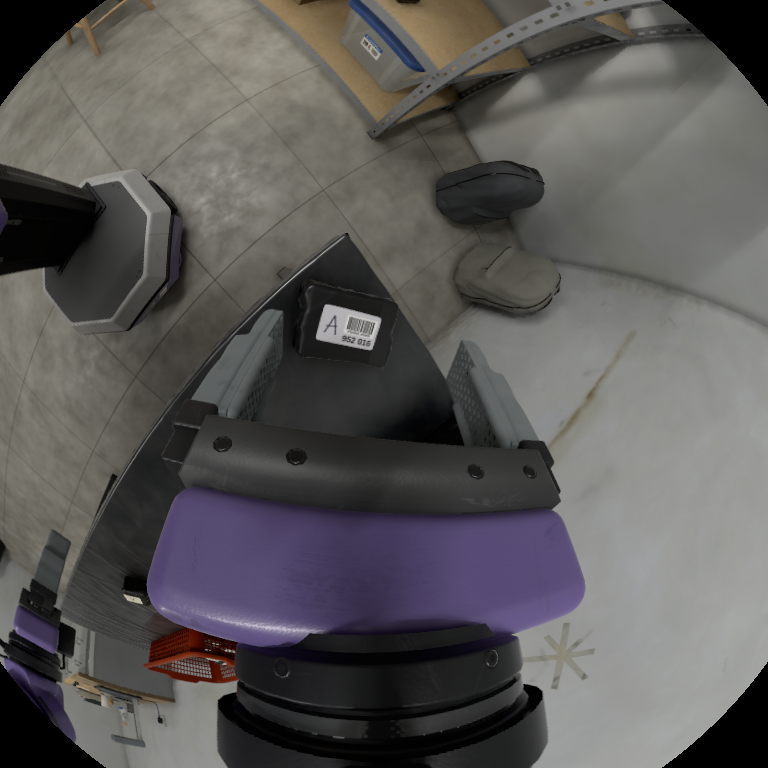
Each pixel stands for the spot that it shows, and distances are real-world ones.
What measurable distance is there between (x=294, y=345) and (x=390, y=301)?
0.362ft

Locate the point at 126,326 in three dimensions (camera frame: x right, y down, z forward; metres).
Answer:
(-0.768, -0.171, 0.595)

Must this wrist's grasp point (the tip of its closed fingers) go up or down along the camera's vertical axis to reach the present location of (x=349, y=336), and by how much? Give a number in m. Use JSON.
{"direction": "up", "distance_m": 0.028}

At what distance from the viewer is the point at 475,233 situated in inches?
45.37

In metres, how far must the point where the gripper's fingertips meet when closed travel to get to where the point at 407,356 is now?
0.228

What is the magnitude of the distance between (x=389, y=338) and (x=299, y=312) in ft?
0.323

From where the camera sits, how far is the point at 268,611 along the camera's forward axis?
3.3 centimetres

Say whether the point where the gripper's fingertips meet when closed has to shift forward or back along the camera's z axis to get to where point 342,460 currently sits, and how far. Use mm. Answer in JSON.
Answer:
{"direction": "back", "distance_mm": 90}

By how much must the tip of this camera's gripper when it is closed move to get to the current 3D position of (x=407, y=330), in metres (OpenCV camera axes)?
(0.037, -0.048, 0.207)

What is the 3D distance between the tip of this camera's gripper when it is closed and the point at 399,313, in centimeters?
20.7

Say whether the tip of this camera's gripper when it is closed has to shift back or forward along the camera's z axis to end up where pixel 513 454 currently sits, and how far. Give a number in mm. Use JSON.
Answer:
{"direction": "back", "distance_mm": 78}

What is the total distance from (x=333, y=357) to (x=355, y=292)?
0.227 ft

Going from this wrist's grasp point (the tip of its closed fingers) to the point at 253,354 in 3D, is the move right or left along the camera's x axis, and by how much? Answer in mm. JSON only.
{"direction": "left", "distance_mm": 43}

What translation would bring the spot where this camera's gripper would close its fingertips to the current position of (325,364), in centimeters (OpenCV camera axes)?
(-6.2, -0.3, 18.2)

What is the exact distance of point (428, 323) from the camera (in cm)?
125.0

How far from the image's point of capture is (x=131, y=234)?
1.544 feet

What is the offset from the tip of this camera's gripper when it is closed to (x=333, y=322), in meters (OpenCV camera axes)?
(-0.042, -0.040, 0.119)

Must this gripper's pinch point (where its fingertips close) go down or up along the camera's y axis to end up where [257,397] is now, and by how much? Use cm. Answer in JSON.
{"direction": "down", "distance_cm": 2.6}

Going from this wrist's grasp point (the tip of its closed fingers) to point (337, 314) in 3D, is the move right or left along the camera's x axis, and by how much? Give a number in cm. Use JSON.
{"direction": "left", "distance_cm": 3.8}

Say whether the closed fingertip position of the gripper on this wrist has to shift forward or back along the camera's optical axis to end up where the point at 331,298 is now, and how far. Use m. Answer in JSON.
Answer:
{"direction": "forward", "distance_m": 0.108}
